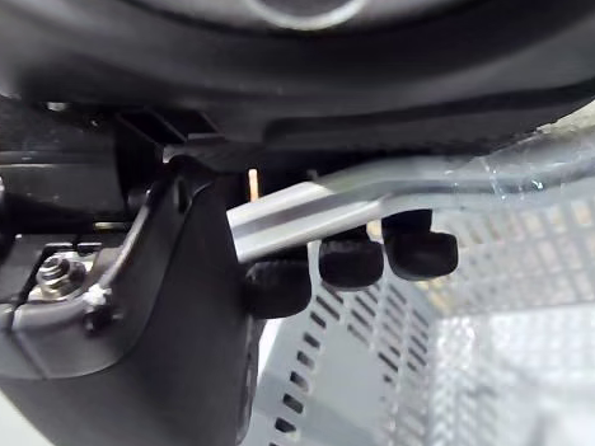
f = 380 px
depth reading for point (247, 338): 97 millimetres
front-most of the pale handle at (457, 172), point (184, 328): Point (184, 328)
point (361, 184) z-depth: 97 millimetres
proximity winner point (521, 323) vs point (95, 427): Point (95, 427)
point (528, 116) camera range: 66 millimetres
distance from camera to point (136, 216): 60 millimetres
